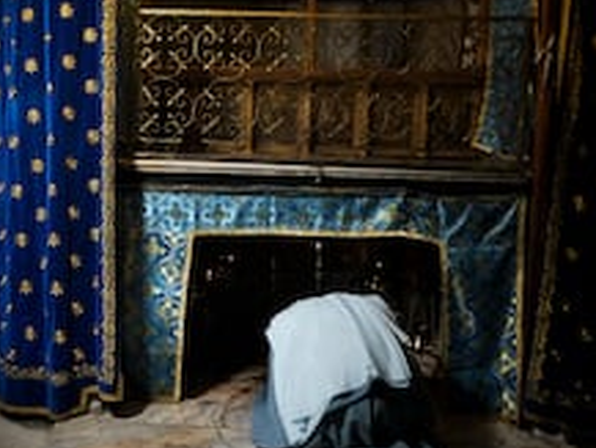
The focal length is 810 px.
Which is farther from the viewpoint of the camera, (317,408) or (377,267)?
(377,267)

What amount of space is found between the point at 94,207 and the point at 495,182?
2280 mm

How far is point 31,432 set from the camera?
4.56 metres

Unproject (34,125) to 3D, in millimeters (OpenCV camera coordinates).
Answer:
(-1511, -567, 4426)

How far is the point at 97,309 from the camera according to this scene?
15.3ft

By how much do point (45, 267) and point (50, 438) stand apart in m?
0.96

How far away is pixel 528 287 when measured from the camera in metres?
5.04

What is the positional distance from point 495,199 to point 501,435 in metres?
1.32

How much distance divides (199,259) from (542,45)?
8.55ft

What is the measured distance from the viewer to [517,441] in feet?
16.2

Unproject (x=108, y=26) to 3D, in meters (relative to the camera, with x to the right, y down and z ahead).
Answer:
(-1.06, -1.11, 4.36)

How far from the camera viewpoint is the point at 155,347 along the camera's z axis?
4.94 m

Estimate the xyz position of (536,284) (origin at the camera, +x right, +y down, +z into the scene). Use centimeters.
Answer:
(129, 33, 505)

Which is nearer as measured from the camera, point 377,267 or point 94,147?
point 94,147

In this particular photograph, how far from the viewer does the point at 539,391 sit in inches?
199

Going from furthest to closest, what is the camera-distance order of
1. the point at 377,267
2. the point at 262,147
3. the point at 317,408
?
1. the point at 377,267
2. the point at 262,147
3. the point at 317,408

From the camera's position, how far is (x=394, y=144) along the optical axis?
17.3 feet

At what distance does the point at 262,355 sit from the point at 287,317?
1.54 meters

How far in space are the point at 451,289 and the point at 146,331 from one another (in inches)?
71.2

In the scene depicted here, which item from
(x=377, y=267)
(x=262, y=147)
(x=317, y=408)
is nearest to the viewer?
(x=317, y=408)

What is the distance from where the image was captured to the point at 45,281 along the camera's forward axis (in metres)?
4.56

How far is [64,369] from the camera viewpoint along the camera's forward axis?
15.2 feet
